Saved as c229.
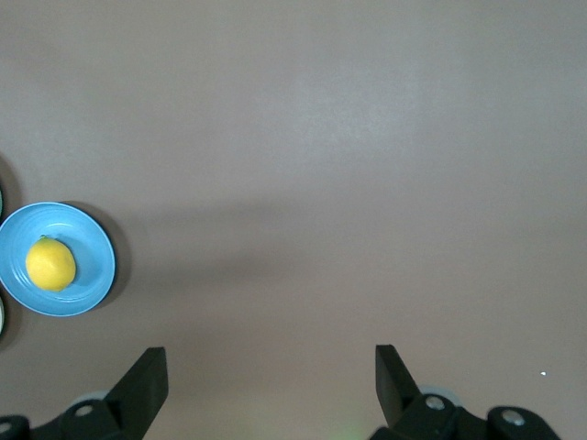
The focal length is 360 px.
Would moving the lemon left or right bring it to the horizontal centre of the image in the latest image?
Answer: Right
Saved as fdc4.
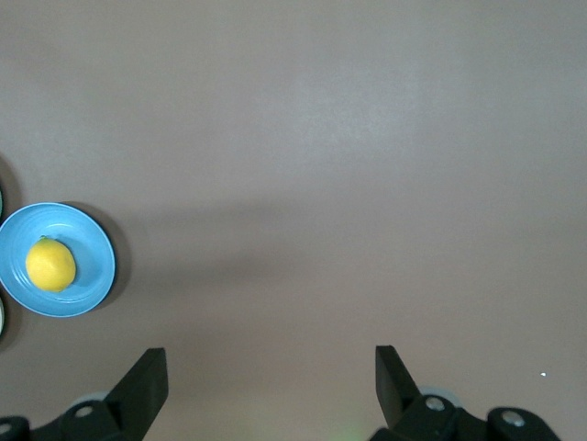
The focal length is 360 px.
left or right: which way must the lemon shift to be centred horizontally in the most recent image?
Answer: Right
